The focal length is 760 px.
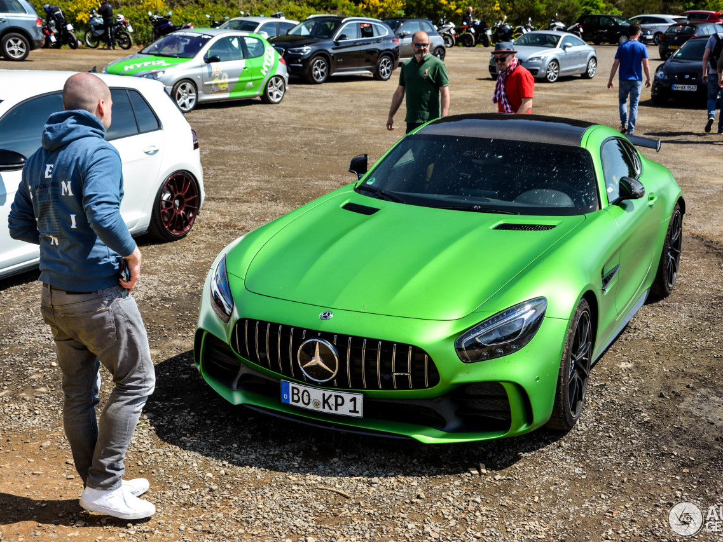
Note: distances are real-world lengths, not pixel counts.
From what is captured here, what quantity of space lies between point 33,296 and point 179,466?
2.82 metres

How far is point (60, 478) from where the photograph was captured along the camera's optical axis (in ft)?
12.0

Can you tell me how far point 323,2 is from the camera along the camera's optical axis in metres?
40.9

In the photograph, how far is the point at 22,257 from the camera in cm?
584

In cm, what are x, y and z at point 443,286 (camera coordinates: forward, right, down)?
(390, 42, 8)

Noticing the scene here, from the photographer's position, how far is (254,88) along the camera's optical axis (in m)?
16.5

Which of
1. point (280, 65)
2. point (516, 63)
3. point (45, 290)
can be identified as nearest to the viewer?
point (45, 290)

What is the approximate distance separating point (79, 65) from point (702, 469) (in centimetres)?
2094

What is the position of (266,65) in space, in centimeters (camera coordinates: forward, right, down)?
(1650, -205, -445)

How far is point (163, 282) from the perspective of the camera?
637 centimetres

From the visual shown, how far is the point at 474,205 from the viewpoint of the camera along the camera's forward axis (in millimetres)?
4863

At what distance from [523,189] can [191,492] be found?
2772mm

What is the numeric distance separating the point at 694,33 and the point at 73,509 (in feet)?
102

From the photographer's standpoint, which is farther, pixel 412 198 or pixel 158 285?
pixel 158 285

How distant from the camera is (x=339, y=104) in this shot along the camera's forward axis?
17355mm

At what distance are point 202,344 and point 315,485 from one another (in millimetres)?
1036

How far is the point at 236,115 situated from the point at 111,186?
1286 centimetres

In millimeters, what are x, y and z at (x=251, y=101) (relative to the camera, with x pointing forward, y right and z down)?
(17367, -2510, -3859)

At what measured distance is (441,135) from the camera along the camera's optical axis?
5439 mm

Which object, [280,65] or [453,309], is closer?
[453,309]

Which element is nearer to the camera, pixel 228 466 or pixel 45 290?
pixel 45 290

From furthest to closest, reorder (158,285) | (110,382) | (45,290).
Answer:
(158,285) → (110,382) → (45,290)

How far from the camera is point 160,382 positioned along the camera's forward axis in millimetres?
4660
